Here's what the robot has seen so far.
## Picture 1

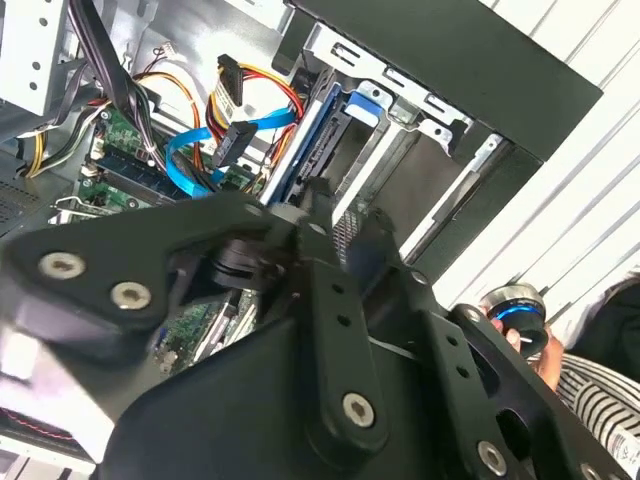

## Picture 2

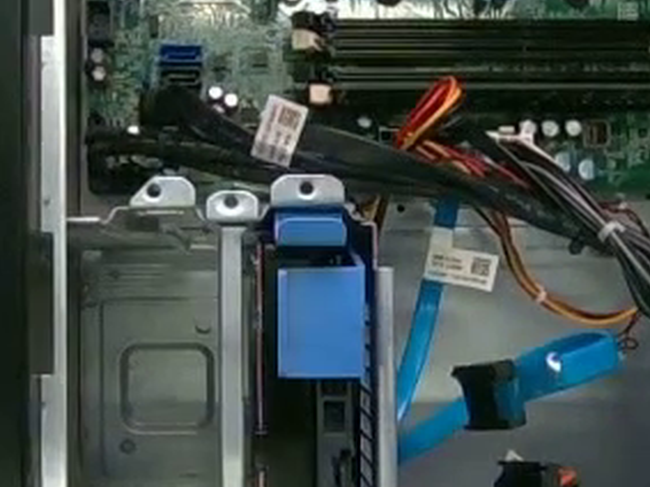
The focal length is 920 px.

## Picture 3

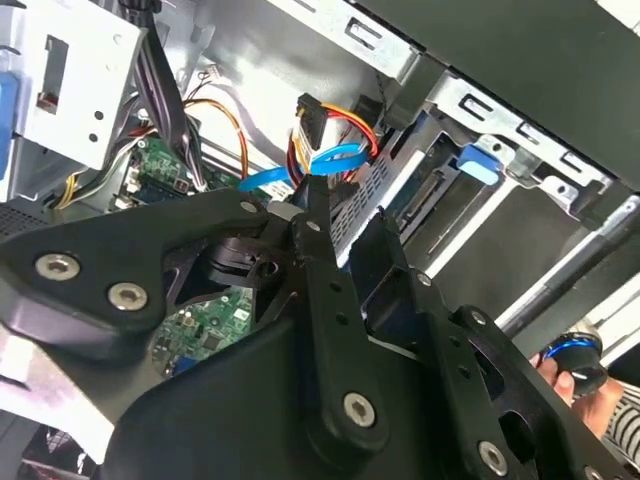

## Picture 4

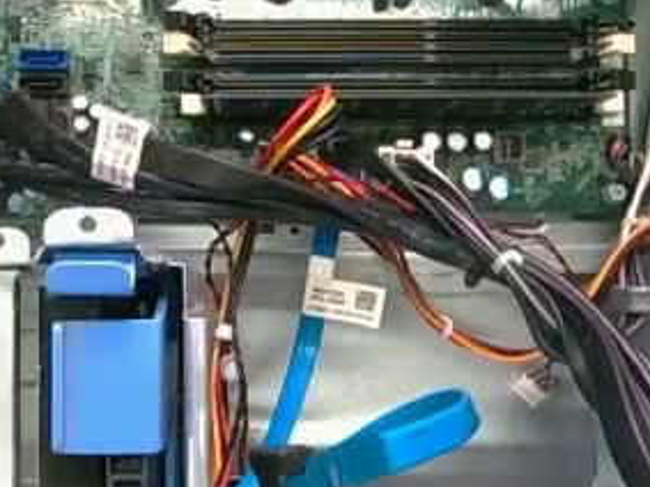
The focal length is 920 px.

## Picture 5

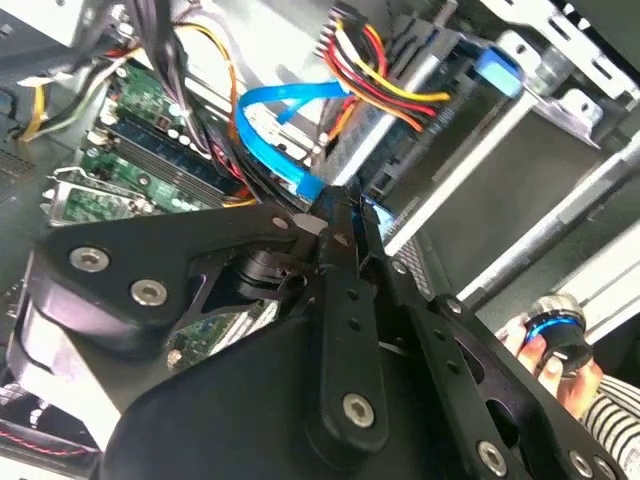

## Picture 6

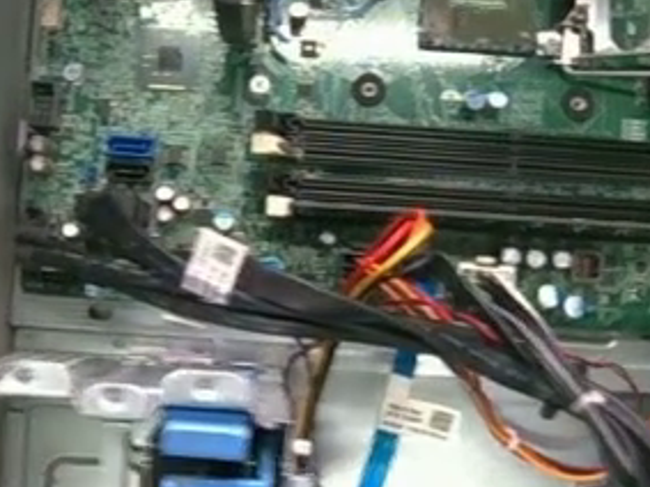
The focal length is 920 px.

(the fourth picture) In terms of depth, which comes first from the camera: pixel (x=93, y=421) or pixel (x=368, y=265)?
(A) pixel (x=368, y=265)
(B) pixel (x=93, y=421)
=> (B)
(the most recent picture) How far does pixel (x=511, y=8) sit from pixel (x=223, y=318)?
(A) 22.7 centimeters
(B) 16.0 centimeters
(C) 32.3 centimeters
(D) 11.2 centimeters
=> (B)
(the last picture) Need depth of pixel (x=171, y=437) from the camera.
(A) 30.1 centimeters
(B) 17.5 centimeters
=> (B)
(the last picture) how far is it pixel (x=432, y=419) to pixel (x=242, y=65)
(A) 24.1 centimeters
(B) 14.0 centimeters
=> (B)
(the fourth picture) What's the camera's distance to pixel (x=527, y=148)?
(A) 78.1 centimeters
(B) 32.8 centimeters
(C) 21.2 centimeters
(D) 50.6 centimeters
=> (B)
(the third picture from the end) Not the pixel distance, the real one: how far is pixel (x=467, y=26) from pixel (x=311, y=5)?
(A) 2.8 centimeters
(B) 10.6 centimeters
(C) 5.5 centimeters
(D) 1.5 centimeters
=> (C)
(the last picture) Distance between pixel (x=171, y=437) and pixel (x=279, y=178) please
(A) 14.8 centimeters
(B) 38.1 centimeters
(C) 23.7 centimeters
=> (A)
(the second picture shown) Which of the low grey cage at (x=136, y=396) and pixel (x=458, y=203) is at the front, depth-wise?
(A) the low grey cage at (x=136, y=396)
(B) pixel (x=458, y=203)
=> (B)
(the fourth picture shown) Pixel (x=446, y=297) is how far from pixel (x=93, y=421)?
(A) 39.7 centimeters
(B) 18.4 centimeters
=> (B)
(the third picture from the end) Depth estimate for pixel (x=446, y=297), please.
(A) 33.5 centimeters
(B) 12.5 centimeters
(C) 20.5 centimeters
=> (A)
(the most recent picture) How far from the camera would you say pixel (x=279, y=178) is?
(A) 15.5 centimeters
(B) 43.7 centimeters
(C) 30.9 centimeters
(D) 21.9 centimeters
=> (C)
